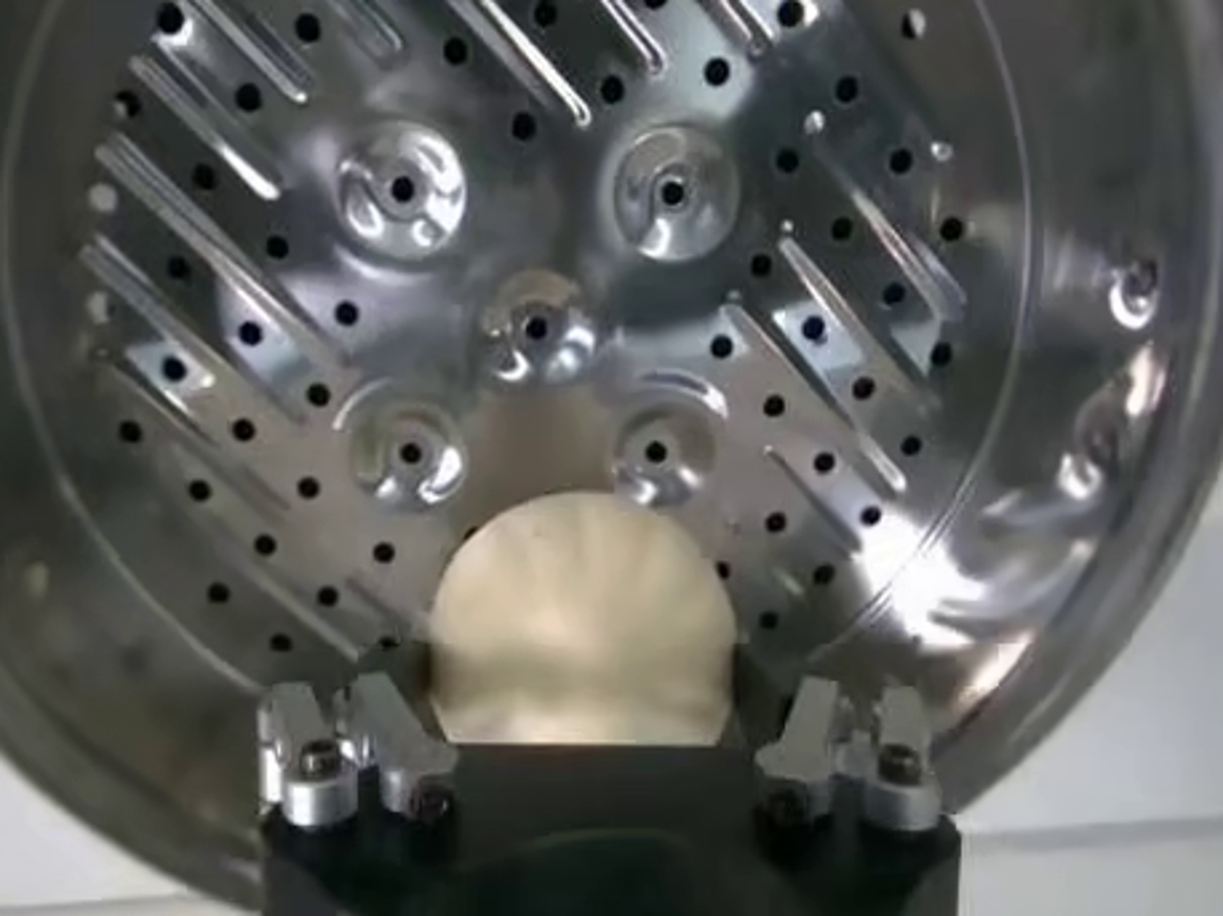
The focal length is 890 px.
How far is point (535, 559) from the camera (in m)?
0.244
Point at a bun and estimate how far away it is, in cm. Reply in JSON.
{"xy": [578, 620], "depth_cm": 24.0}
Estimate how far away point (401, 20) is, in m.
0.220
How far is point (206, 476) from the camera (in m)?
0.259
